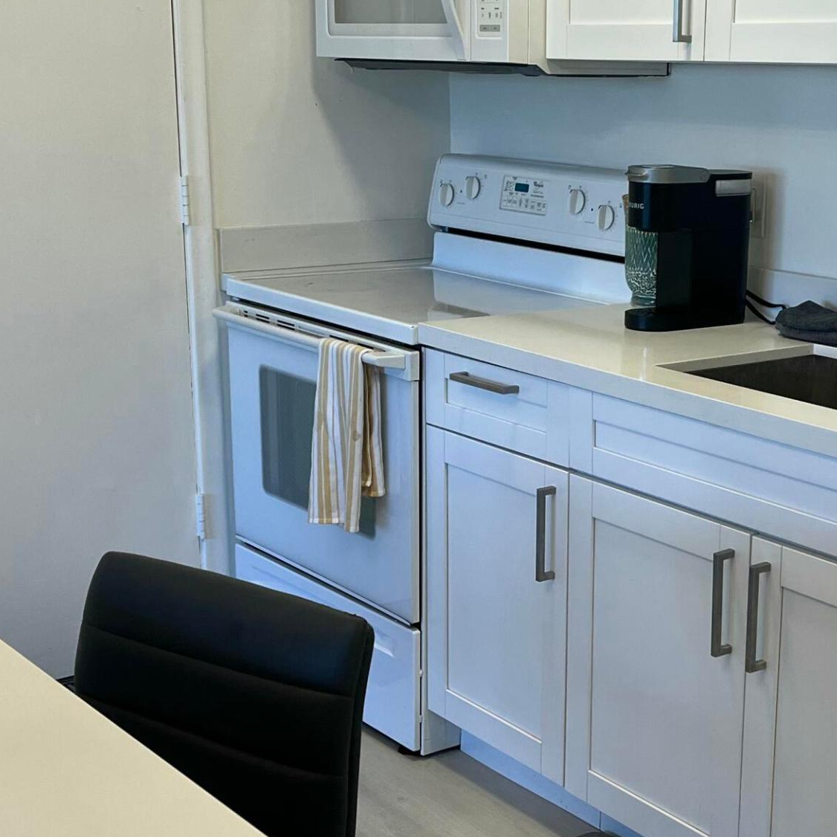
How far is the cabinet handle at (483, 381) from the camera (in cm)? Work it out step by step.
Edge pixels: (447, 373), (519, 392)
Actual span: about 13.6 cm
Span in the image = sqrt((519 - 447)^2 + (392 - 373)^2) = 74 px
Focal length: about 1610 px
Distance = focal length * actual span / span in the image = 1610 * 13.6 / 74 = 295.9 cm
